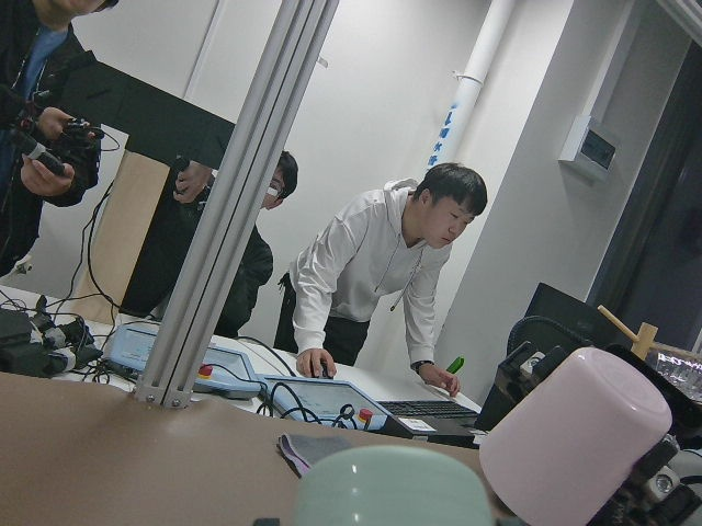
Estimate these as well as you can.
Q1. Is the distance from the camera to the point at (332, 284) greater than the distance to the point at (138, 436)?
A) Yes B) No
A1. A

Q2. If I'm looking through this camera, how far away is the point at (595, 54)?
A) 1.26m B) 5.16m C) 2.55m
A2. C

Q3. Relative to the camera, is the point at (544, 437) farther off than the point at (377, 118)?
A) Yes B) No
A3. B

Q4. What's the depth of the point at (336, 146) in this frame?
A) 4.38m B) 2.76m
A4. B

